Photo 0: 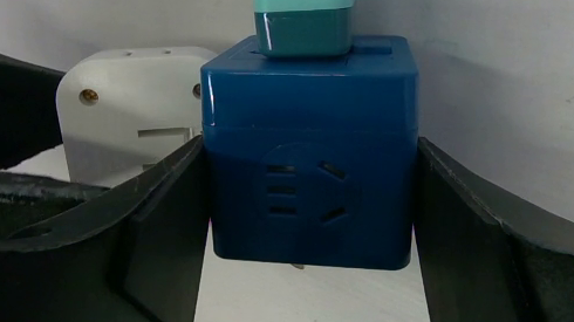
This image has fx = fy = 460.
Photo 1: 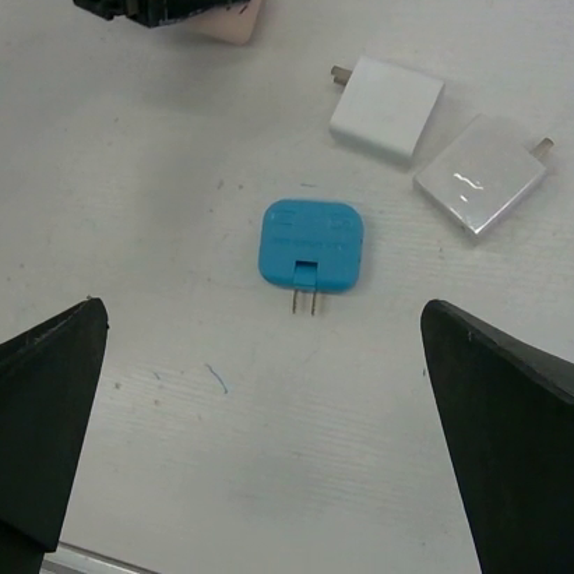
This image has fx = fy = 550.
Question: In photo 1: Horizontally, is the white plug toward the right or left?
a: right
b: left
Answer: a: right

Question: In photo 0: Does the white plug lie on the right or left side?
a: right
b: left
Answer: b: left

